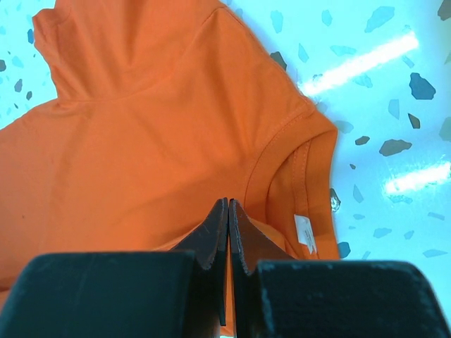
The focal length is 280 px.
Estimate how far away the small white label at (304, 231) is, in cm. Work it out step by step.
True span ≈ 2.9 cm
Edges: (301, 216), (308, 250)
Span in pixels = √((308 - 301)² + (250 - 216)²) = 35 px
Distance from the camera = focal length · true span / span in pixels = 280 · 2.9 / 35 = 23.2 cm
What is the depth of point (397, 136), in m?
0.201
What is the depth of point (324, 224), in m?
0.229
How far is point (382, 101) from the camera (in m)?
0.200
